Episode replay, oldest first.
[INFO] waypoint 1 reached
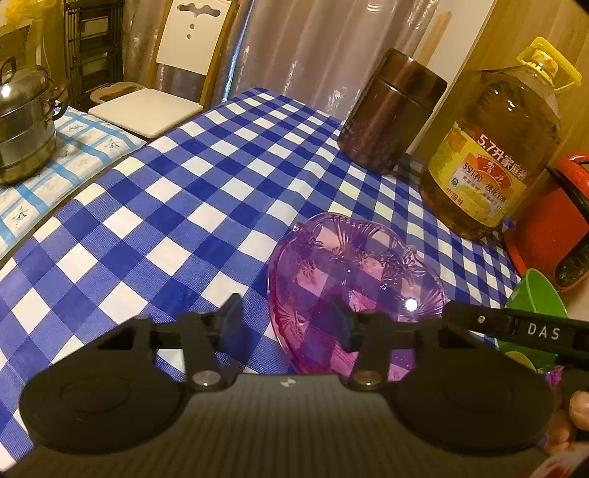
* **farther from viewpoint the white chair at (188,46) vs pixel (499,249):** the white chair at (188,46)
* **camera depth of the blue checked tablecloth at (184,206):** 24.7cm
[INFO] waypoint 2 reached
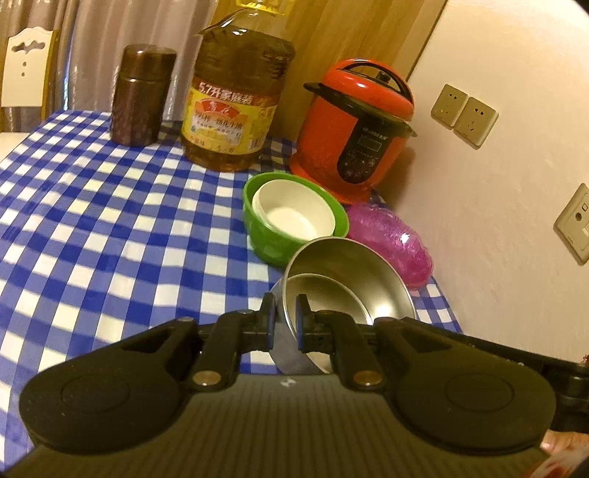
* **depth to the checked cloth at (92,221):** 31.0cm
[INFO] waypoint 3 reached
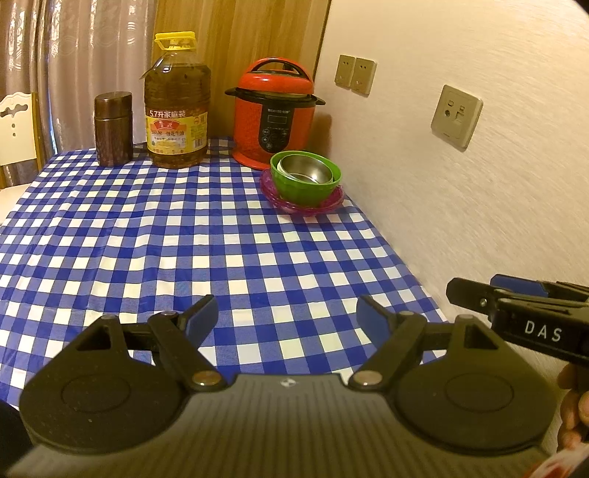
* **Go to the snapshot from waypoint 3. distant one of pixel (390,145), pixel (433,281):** pixel (390,145)
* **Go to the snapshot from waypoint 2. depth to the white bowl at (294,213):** 42.3cm
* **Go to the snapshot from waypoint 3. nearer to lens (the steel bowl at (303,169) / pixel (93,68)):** the steel bowl at (303,169)
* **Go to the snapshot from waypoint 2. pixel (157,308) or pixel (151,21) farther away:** pixel (151,21)
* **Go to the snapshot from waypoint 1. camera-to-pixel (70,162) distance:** 58.0cm
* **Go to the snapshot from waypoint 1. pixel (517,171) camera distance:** 28.7cm
